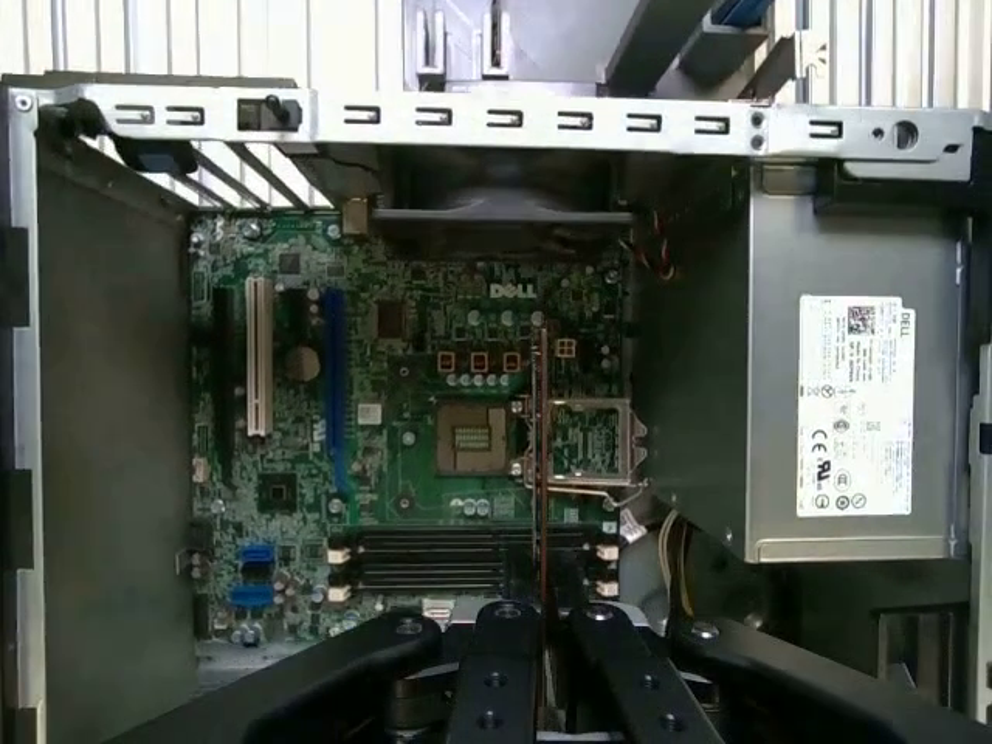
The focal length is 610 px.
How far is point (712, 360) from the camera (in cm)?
24.4
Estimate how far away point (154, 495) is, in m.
0.311
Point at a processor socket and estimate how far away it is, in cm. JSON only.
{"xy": [470, 440], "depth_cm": 35.3}
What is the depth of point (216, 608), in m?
0.349
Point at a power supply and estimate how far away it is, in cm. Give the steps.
Location: (843, 403)
Endpoints: (796, 561), (808, 197)
Size in pixels = √((808 − 796)² + (561 − 197)²) = 364 px
True size ≈ 12.8 cm
Distance from the camera = focal length × true size / size in pixels = 610 × 12.8 / 364 = 21.5 cm
